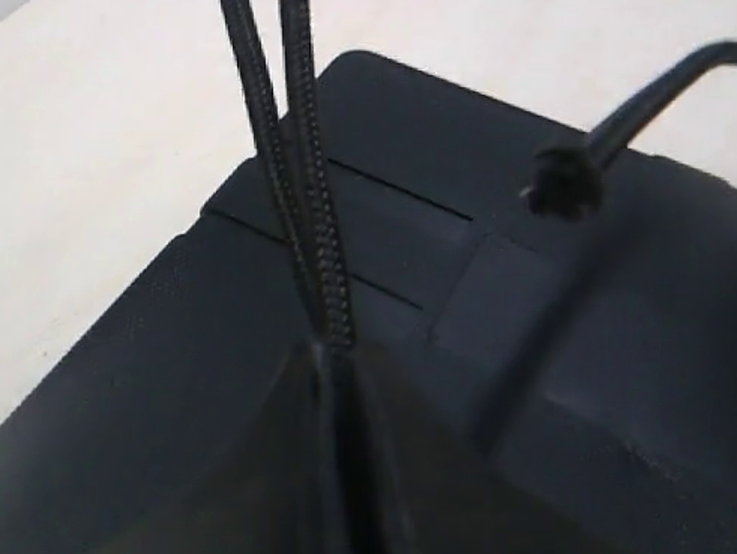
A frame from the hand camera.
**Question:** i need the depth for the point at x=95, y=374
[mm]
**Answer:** 192

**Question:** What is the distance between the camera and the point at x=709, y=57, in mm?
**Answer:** 380

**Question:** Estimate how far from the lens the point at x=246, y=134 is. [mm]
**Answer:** 341

